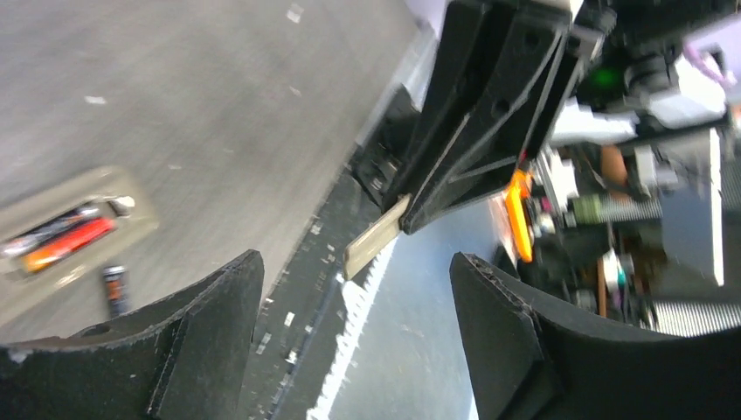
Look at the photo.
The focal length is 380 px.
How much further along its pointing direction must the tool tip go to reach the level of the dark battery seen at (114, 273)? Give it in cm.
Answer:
3.7 cm
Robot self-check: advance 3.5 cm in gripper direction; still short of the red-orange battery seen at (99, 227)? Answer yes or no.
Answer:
yes
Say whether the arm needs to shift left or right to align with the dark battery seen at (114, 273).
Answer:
left
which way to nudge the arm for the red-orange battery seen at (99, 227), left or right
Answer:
left
